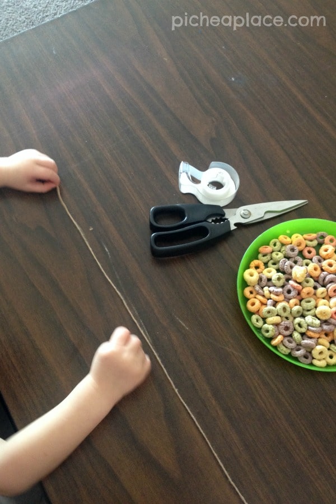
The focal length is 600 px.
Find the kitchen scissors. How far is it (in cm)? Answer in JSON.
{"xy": [204, 224], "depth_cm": 75.1}
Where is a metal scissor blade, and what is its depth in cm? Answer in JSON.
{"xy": [261, 211], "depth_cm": 77.0}
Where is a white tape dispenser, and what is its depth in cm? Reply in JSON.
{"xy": [209, 182], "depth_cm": 78.5}
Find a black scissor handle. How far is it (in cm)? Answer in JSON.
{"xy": [187, 238], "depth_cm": 76.5}
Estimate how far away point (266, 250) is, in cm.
74.5
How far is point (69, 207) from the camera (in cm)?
76.2
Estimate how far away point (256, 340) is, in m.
0.710
